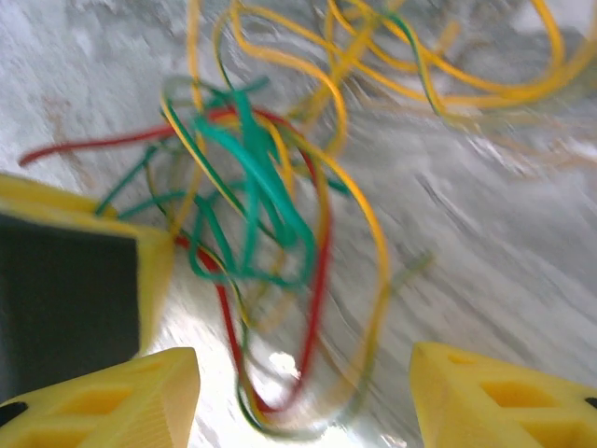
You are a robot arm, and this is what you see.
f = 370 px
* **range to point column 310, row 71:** 12.2 centimeters.
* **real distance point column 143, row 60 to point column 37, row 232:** 11.3 centimeters.
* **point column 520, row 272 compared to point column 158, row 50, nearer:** Point column 520, row 272.
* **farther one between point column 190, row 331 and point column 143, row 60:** Point column 143, row 60.
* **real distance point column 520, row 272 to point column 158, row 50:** 15.9 centimeters.
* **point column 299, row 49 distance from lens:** 12.4 centimeters.
